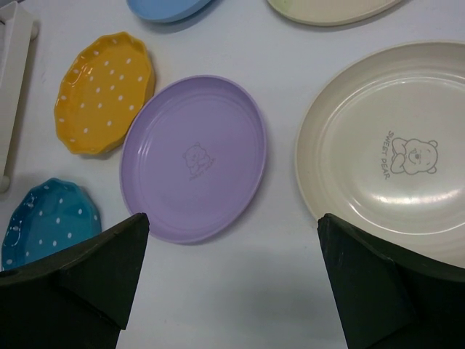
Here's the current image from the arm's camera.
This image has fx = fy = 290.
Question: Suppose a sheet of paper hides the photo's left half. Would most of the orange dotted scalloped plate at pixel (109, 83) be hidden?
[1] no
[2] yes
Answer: 2

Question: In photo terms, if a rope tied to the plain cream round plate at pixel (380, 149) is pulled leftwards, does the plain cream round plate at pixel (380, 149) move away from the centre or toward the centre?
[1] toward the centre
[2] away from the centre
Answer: 1

